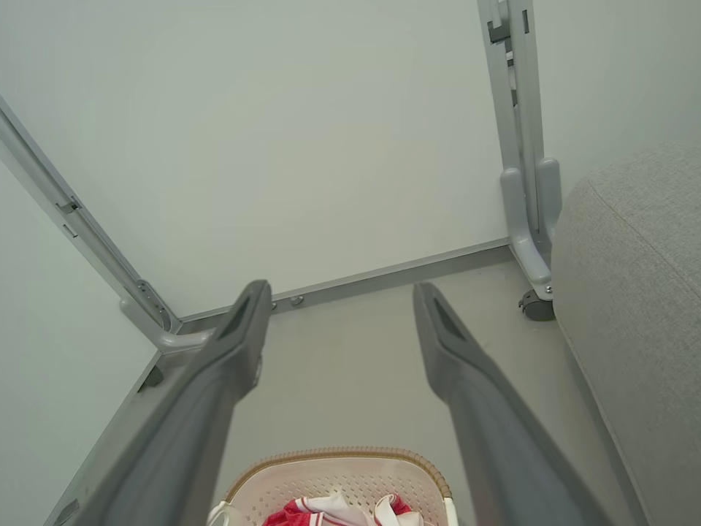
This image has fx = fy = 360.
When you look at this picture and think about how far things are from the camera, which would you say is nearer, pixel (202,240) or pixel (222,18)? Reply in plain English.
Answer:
Pixel (222,18) is closer to the camera.
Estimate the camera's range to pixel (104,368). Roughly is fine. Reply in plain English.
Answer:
763 millimetres or so.
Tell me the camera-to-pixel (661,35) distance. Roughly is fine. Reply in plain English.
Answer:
Its depth is about 577 millimetres.
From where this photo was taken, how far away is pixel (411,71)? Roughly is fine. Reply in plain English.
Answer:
638 millimetres.
